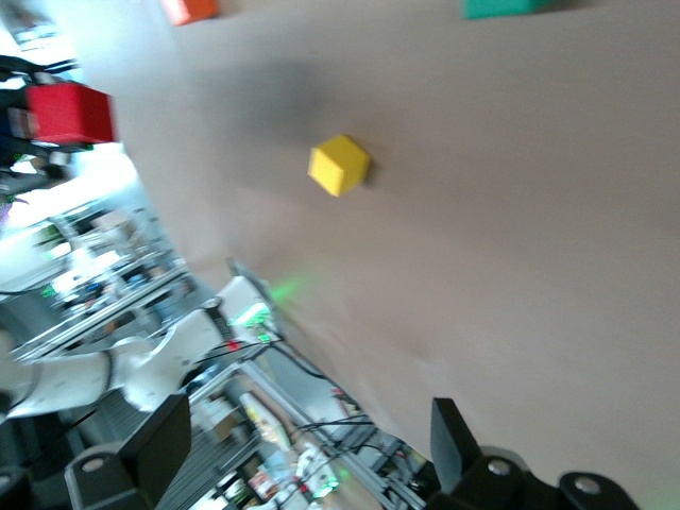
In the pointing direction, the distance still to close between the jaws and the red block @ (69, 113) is 8.7 inches.
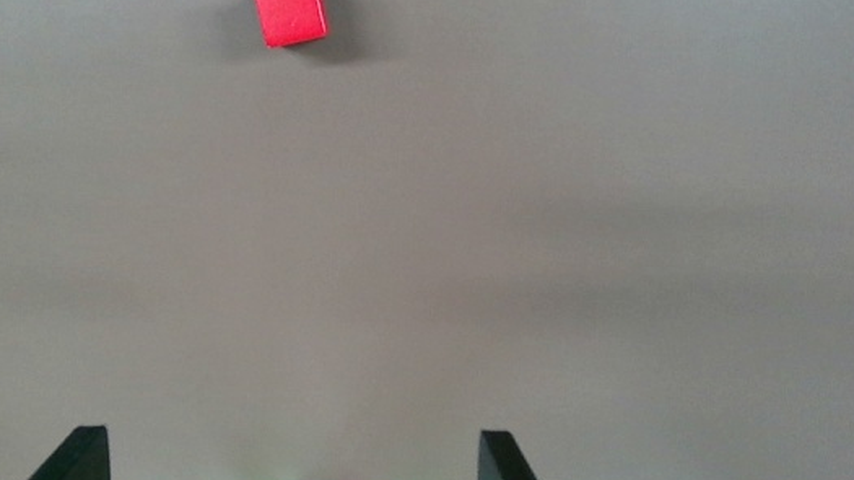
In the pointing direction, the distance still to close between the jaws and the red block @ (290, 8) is 14.6 inches.
